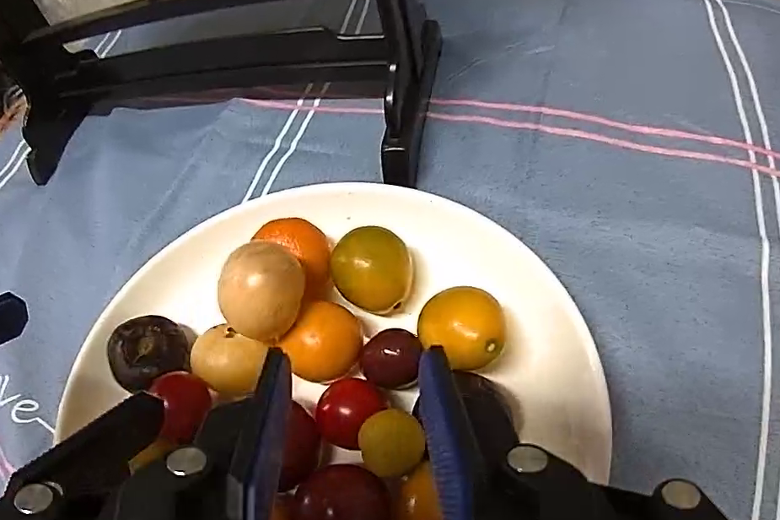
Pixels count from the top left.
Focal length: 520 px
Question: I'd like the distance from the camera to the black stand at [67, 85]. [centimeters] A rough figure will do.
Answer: about 42 cm

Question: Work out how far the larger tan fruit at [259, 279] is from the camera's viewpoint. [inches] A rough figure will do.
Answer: about 8 in

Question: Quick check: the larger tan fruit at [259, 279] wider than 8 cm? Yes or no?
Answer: no

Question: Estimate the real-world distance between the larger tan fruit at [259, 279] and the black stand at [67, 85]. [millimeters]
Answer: about 349 mm

